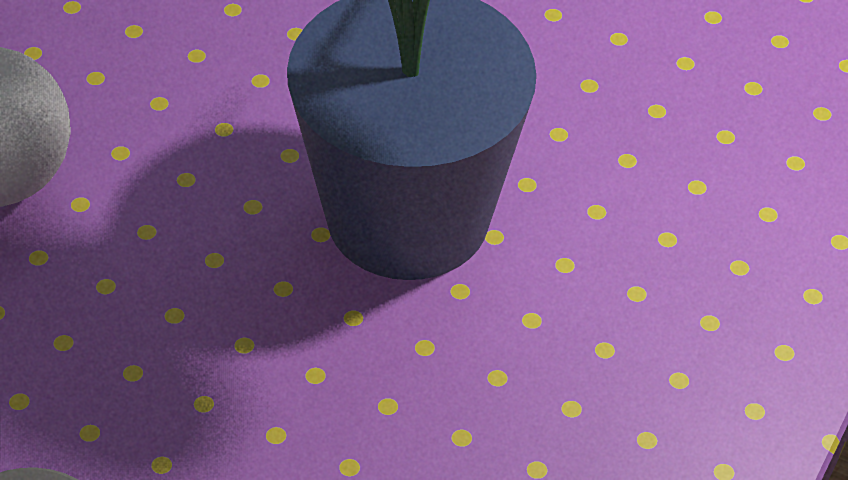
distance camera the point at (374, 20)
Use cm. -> 94.5
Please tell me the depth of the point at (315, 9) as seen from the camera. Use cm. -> 107.1
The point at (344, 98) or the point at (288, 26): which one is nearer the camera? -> point at (344, 98)
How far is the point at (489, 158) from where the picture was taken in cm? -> 91.1
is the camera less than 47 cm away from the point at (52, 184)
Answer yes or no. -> No
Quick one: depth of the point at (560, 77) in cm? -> 104.8
